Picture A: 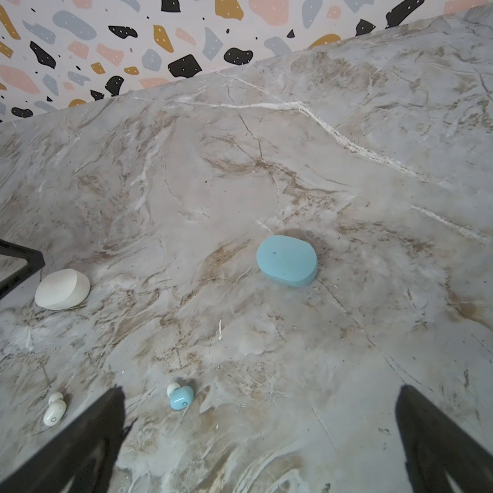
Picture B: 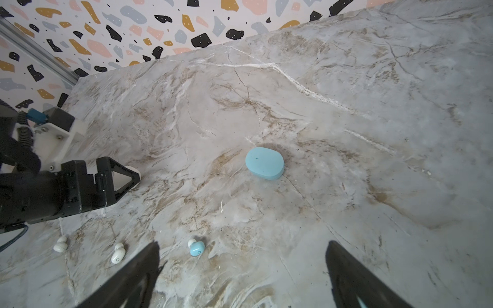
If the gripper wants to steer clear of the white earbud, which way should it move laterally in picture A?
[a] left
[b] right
b
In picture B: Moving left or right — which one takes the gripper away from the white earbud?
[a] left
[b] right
b
